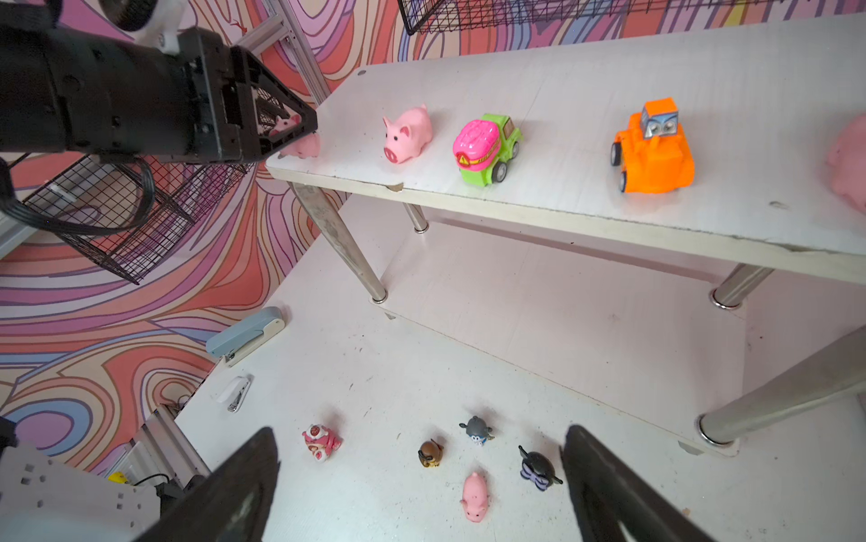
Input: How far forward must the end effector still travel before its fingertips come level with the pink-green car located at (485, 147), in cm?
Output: 14.2 cm forward.
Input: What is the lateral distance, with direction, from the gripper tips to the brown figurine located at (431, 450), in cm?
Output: Roughly 1.6 cm to the right for the brown figurine located at (431, 450).
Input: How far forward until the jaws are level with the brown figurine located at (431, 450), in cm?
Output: About 21.0 cm along the axis.
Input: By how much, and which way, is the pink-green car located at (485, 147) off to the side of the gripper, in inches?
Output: Estimate: 1.6 in to the right.
